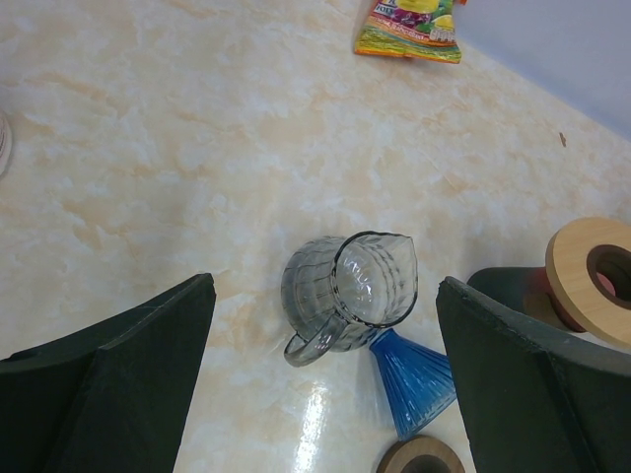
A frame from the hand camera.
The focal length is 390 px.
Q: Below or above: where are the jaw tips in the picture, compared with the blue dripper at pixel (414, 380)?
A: In the picture, the jaw tips are above the blue dripper at pixel (414, 380).
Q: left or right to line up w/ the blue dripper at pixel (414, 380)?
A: Going by the photo, right.
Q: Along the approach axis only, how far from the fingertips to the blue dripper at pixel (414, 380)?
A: Approx. 43 millimetres.
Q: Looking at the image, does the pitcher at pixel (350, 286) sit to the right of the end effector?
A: Yes
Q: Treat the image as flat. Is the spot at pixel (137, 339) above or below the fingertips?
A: In the image, the spot at pixel (137, 339) is below the fingertips.
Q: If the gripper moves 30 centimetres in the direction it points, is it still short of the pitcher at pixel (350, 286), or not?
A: No
